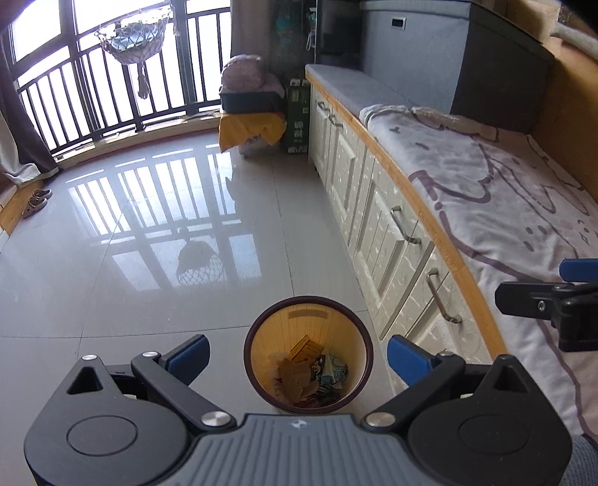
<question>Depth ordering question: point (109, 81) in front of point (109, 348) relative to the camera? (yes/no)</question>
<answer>No</answer>
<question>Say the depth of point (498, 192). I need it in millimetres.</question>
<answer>371 millimetres</answer>
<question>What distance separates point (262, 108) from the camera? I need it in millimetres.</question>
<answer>1206 millimetres</answer>
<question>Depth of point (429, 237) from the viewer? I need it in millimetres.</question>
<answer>431 millimetres</answer>
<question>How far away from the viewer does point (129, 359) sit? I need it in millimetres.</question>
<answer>733 millimetres</answer>
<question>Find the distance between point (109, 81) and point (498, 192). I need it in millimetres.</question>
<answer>2271 millimetres</answer>
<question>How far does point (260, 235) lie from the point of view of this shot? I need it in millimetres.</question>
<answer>1073 millimetres</answer>
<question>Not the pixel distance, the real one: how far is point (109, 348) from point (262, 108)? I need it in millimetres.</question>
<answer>1246 millimetres</answer>
